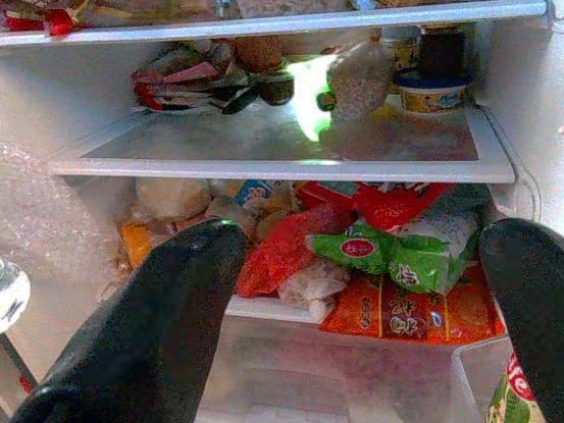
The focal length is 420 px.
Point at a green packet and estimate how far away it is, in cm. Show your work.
Location: (363, 249)
Edges: (343, 264), (358, 222)
Size in pixels = √((358 − 343)² + (264 − 222)²) = 45 px
True size ≈ 5.8 cm
Distance from the camera = focal length × true size / size in pixels = 420 × 5.8 / 45 = 54.1 cm
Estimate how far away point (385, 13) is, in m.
0.337
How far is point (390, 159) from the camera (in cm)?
45.8
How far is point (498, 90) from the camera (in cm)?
47.9
